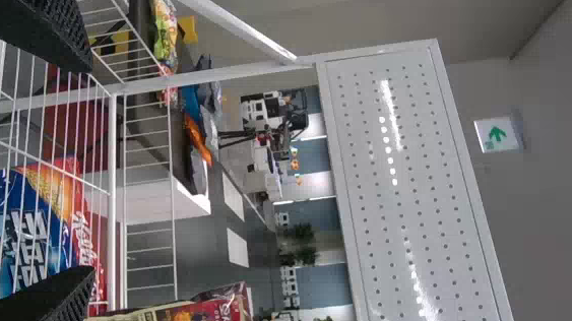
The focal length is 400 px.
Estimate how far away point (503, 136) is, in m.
2.46
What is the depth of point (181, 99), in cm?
172.3
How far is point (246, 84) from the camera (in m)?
2.46
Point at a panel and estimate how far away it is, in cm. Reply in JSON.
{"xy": [354, 158], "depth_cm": 57.6}
